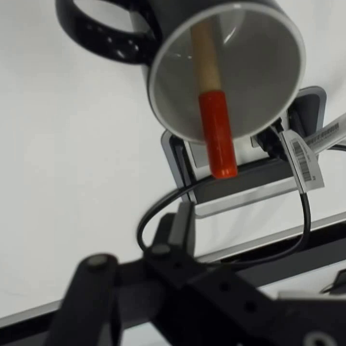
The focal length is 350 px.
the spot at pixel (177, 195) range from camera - 15.5 inches
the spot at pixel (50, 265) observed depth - 18.1 inches
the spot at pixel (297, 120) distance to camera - 13.5 inches
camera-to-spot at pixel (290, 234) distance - 20.1 inches
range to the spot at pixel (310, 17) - 10.3 inches
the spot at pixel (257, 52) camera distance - 7.5 inches
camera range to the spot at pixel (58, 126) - 12.0 inches
